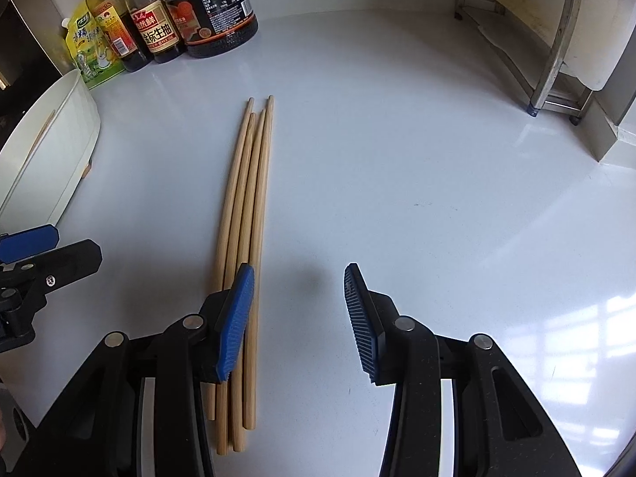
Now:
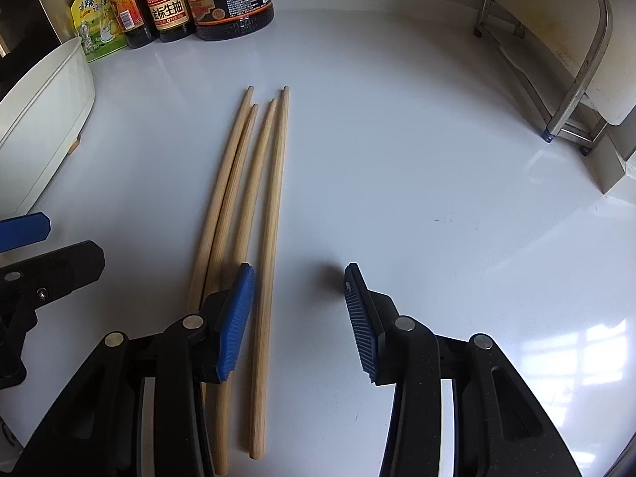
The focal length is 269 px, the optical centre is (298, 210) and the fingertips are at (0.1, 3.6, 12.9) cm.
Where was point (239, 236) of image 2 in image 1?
[240, 239]
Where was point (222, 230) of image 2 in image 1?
[227, 233]
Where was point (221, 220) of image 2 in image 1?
[225, 224]
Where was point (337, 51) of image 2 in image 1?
[319, 54]
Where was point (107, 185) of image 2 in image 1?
[121, 202]
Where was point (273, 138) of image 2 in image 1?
[260, 145]
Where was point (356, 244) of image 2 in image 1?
[346, 240]
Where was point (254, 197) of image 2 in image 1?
[250, 201]
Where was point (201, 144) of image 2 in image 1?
[206, 157]
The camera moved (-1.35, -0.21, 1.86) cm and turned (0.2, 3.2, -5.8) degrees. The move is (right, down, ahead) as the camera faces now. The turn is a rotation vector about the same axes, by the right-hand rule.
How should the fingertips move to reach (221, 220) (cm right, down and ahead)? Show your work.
Match in image 1: (225, 224)
Lens distortion: small
Without the rotation = (225, 224) rotated by (-0.2, -3.2, 5.8) degrees = (208, 217)
Disparity in x = 208 - 221 = -13 px
Pixels from centre = 208 - 298 = -90 px
Depth = (focal length * move right - pixels from centre * move ahead) / disparity = (269 * (-1.35) - (-90) * 1.86) / (-13) = (-363.15 - (-167.4)) / (-13) = -195.75 / (-13) = 15.1 cm
Right of the camera = (x - centre x) * depth / focal length = (221 - 298) * 15.1 / 269 = -4.3 cm
Down from the camera = (y - centre y) * depth / focal length = (220 - 210) * 15.1 / 269 = 0.6 cm
Offset = (right, down, depth) - fingertips = (-4.3, 0.6, 15.1) - (0.1, 3.6, 12.9) = (-4.4, -3.0, 2.2) cm
Would closing now pinch that exact spot? no
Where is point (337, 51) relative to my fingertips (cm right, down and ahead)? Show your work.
Match in image 1: (319, 54)
Lens distortion: noticeable, but triangulation still works here
Without the rotation = (319, 54) rotated by (-0.2, -3.2, 5.8) degrees = (319, 58)
Disparity in x = 319 - 337 = -18 px
Pixels from centre = 319 - 298 = 21 px
Depth = (focal length * move right - pixels from centre * move ahead) / disparity = (269 * (-1.35) - 21 * 1.86) / (-18) = (-363.15 - 39.06) / (-18) = -402.21 / (-18) = 22.3 cm
Right of the camera ≈ 3.7 cm
Down from the camera ≈ -15.3 cm
Offset = (right, down, depth) - fingertips = (3.7, -15.3, 22.3) - (0.1, 3.6, 12.9) = (3.6, -18.9, 9.4) cm
Would closing now pinch that exact spot? no
